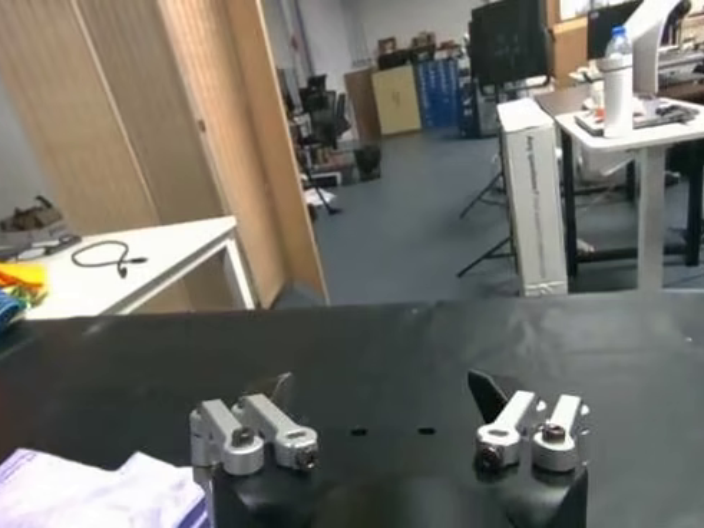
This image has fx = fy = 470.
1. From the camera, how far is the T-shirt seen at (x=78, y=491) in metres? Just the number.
0.40
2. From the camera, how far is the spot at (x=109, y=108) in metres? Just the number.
2.06
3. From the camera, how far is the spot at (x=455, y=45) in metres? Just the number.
5.94
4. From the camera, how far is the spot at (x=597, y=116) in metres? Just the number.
1.34
